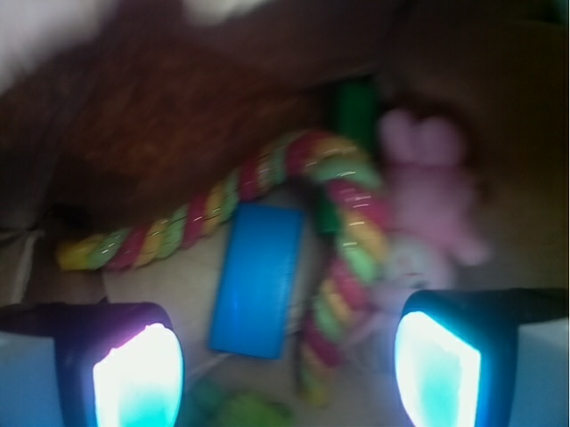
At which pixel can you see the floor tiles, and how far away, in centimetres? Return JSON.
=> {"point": null, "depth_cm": null}
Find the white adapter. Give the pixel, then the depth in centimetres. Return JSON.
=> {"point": null, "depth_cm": null}
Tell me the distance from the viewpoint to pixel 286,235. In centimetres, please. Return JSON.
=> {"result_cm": 13.2}
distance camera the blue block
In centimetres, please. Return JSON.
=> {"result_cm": 12.6}
